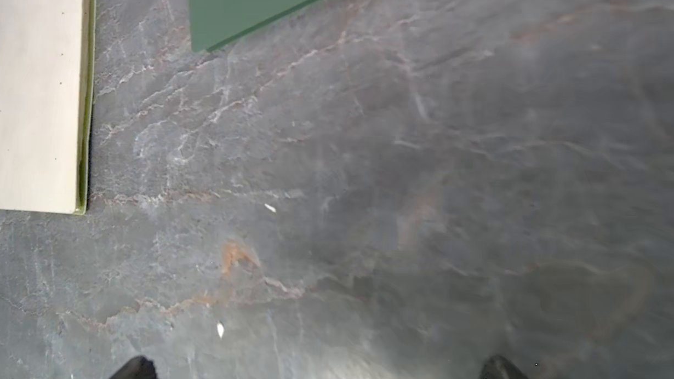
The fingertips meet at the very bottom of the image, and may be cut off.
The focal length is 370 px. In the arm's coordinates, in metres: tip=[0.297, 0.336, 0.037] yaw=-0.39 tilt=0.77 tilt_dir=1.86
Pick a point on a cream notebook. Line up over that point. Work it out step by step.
Cream notebook: at (20, 162)
Where the gripper would land: (362, 345)
Error right in the image: about -0.234 m
Error up in the image: about 0.066 m
Image right, in the arm's axes = (cos(yaw), sin(yaw)) = (cos(-0.39), sin(-0.39)) = (0.925, -0.380)
Image up, in the arm's axes = (-sin(yaw), cos(yaw)) = (0.380, 0.925)
Move = error right * image right + error up * image up = -0.234 * (0.925, -0.380) + 0.066 * (0.380, 0.925) = (-0.191, 0.150) m
New position = tip + move = (0.297, 0.336) + (-0.191, 0.150) = (0.106, 0.486) m
Distance to move = sqrt((-0.191)^2 + 0.150^2) = 0.243 m
Lined up before moving (within 0.02 m)? 0.243 >= 0.02, so no
